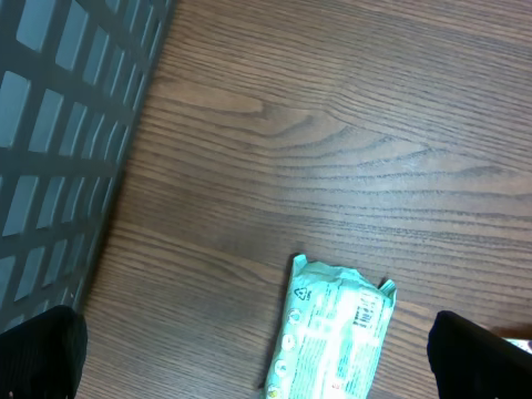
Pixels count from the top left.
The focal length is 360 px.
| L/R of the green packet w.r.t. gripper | right |
